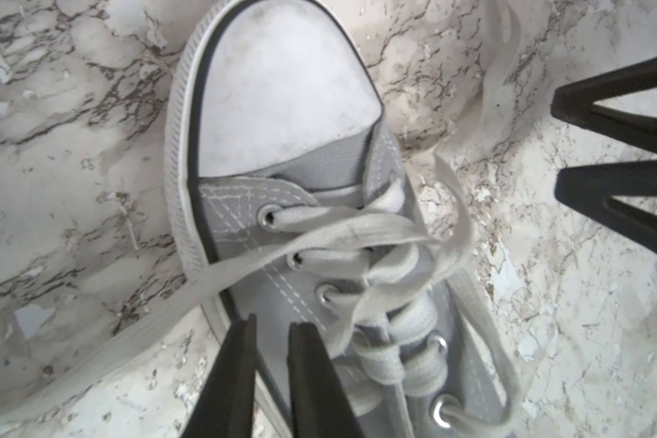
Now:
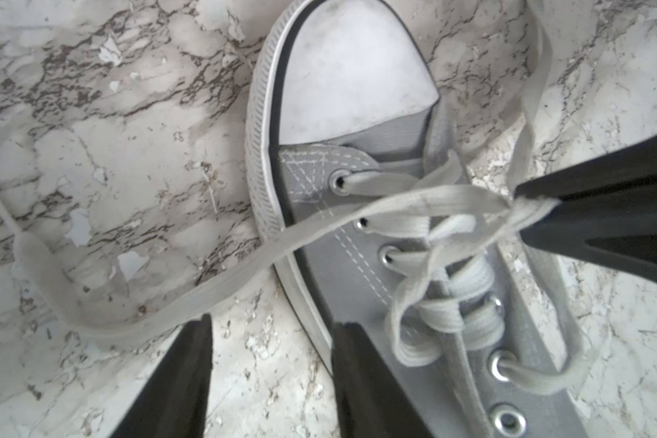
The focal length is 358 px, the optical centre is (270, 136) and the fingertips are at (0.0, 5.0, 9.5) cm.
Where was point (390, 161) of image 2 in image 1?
[326, 191]
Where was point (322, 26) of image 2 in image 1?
[245, 38]
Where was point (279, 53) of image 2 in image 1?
[196, 70]
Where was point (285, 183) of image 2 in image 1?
[208, 220]
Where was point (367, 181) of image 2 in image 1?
[300, 217]
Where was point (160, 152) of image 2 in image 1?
[65, 184]
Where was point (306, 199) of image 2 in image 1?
[232, 237]
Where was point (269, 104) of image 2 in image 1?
[186, 130]
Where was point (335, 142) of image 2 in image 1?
[262, 174]
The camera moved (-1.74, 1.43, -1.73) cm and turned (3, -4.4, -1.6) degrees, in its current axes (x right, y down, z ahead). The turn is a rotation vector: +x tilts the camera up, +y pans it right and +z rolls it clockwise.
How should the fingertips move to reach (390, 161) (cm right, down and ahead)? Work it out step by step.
Same point in image 1: (326, 191)
Lens distortion: small
With the camera's turn undone = (326, 191) rotated by (-3, 4.4, 1.6) degrees = (353, 213)
Parallax in y = 213 - 161 = 52 px
Pixels from centre = 213 - 136 = 77 px
Depth = (focal length · move down - pixels from centre · move ahead) / parallax = (358 · 1.43 - 77 · (-1.73)) / 52 = (511.94 - (-133.21)) / 52 = 645.15 / 52 = 12.4 cm
Right of the camera = (x - centre x) · depth / focal length = (390 - 270) · 12.4 / 358 = 4.2 cm
Down from the camera = (y - centre y) · depth / focal length = (161 - 136) · 12.4 / 358 = 0.9 cm
From the fingertips = (right, down, depth) - fingertips = (4.2, 0.9, 12.4) - (0.0, 5.0, 9.5) = (4.2, -4.1, 2.9) cm
Between the fingers? no
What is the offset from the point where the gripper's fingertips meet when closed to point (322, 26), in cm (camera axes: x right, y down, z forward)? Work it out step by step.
Same point in image 1: (245, 38)
Lens distortion: small
With the camera's turn undone = (245, 38) rotated by (-3, 4.4, 1.6) degrees = (275, 58)
Parallax in x = 275 - 322 = -47 px
Pixels from centre = 275 - 270 = 5 px
Depth = (focal length · move right - pixels from centre · move ahead) / parallax = (358 · (-1.74) - 5 · (-1.73)) / (-47) = (-622.92 - (-8.65)) / (-47) = -614.27 / (-47) = 13.1 cm
Right of the camera ≈ 1.9 cm
Down from the camera ≈ -3.8 cm
From the fingertips = (right, down, depth) - fingertips = (1.9, -3.8, 13.1) - (0.0, 5.0, 9.5) = (1.9, -8.8, 3.6) cm
Between the fingers? no
